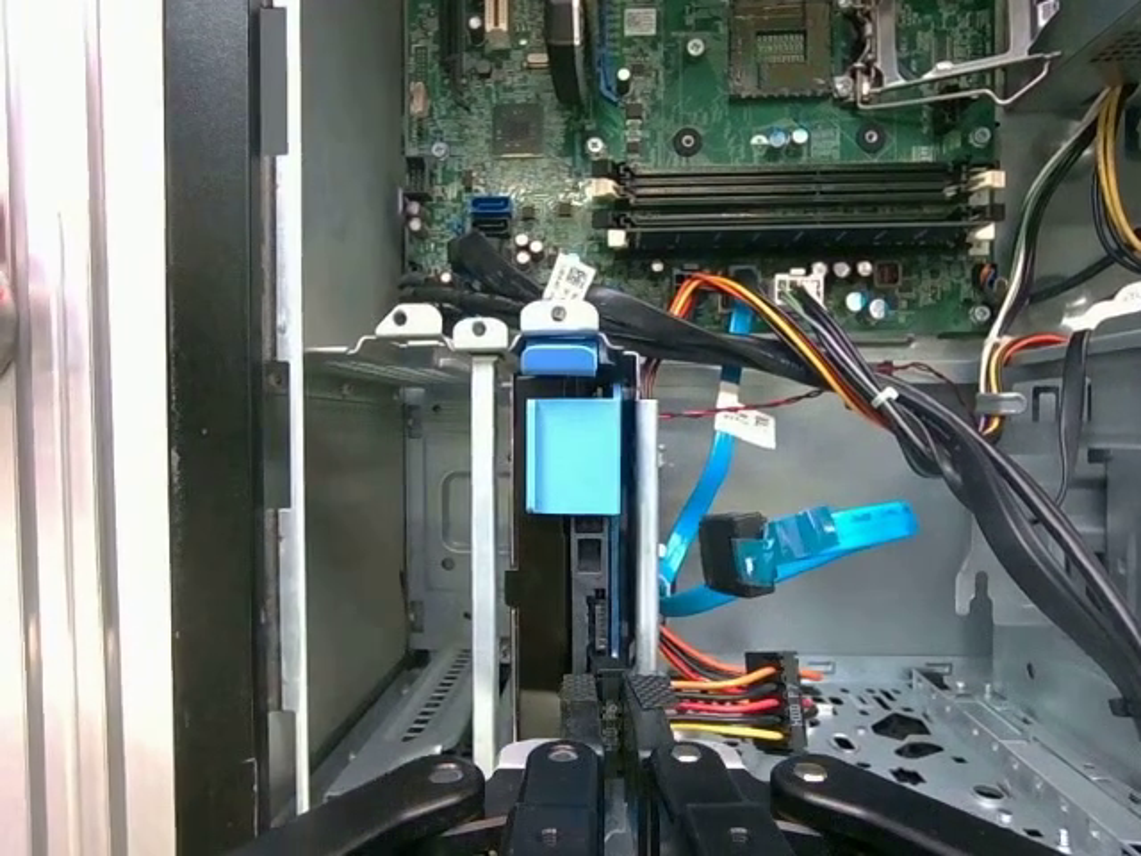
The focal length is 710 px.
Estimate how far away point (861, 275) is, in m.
0.29
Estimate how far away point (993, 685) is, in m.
0.29
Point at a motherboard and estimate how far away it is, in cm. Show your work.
Pixel: (660, 141)
Edge pixels: (409, 168), (993, 168)
Size in pixels = 993 - 409 = 584 px
Actual size ~ 23.5 cm
Distance = focal length * actual size / size in pixels = 710 * 23.5 / 584 = 28.6 cm
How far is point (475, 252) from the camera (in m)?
0.25
